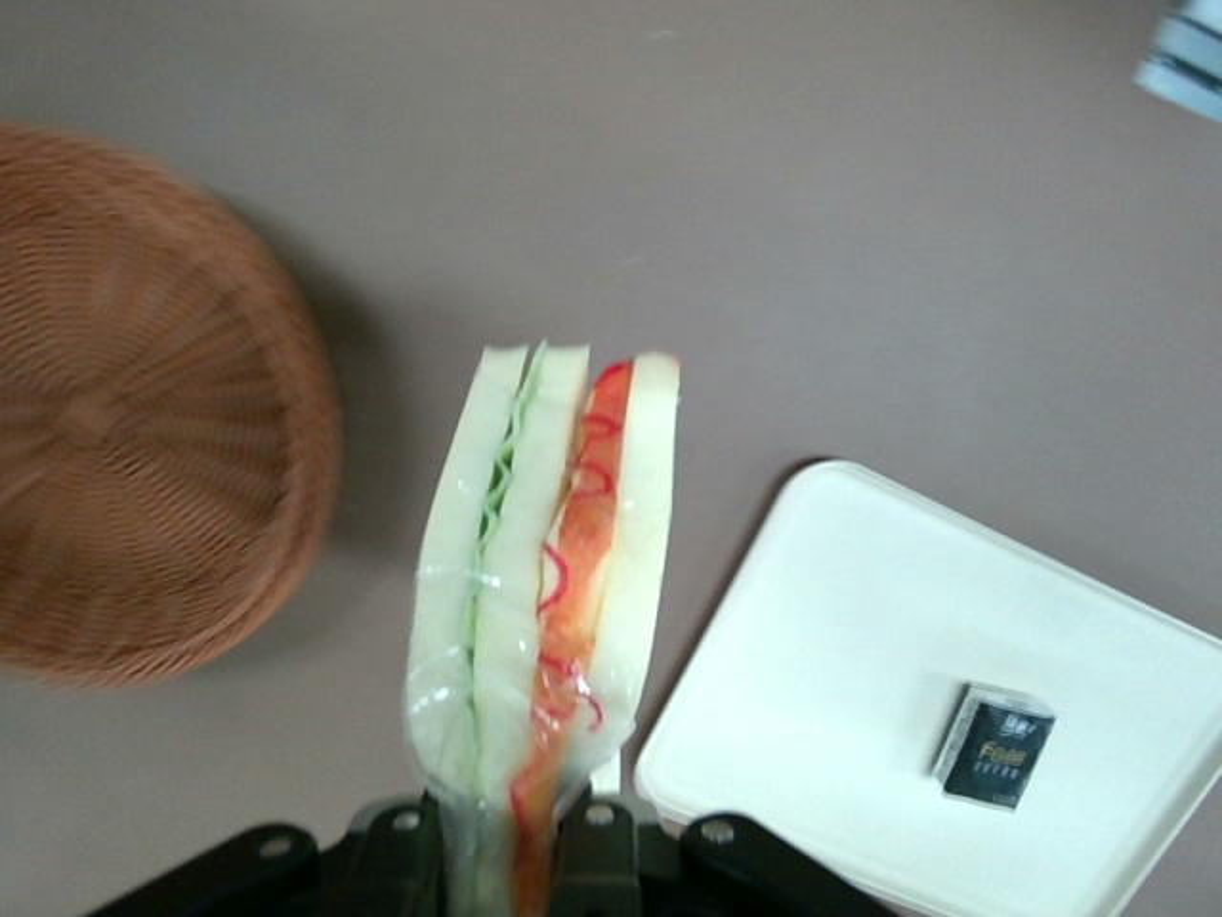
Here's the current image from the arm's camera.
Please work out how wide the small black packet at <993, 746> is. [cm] 6 centimeters
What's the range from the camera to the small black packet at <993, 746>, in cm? 49 centimeters
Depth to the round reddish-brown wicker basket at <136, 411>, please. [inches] 16 inches
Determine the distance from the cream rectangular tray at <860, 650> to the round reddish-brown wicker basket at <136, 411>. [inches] 18 inches
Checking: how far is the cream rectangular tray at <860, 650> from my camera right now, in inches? 19 inches
